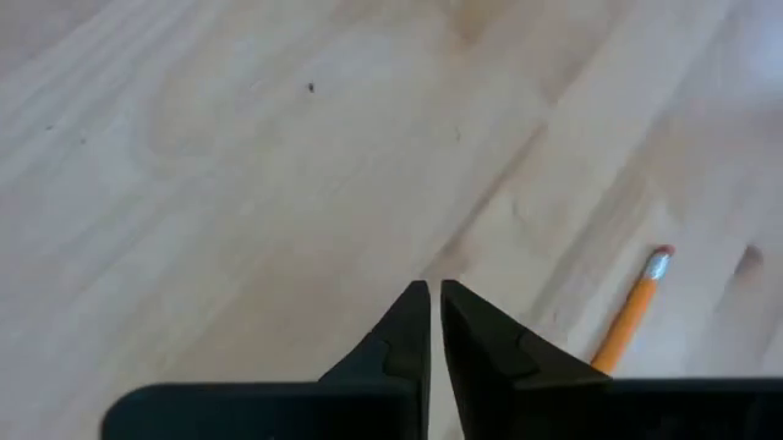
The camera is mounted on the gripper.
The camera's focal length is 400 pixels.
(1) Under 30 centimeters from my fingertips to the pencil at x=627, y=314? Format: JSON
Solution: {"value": true}
